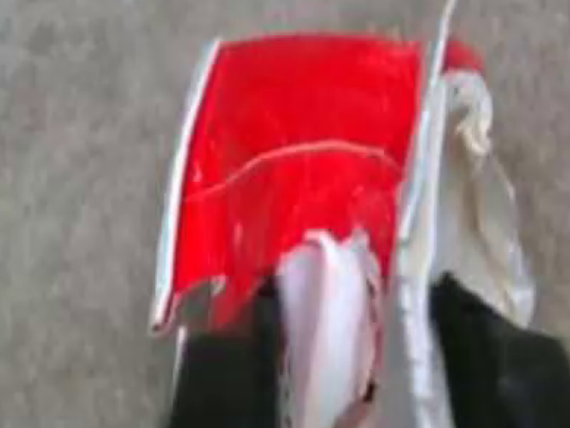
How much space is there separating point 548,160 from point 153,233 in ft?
0.339

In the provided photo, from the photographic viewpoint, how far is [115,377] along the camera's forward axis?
0.569 ft

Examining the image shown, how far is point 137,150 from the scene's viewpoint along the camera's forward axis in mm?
196

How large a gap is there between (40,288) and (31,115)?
41 mm

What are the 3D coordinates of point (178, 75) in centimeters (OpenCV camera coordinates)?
(-3.0, -2.8, 20.4)

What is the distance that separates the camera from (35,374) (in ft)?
0.576

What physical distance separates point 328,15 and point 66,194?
0.267 feet

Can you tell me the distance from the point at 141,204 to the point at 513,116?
100mm

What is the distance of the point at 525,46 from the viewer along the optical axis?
19.8cm

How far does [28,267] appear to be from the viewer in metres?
0.187

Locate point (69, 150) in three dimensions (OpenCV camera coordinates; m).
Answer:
(-0.059, -0.012, 0.198)

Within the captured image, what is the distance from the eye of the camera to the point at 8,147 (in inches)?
7.89

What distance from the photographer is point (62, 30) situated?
21.3 cm

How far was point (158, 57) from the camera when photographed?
20.7cm
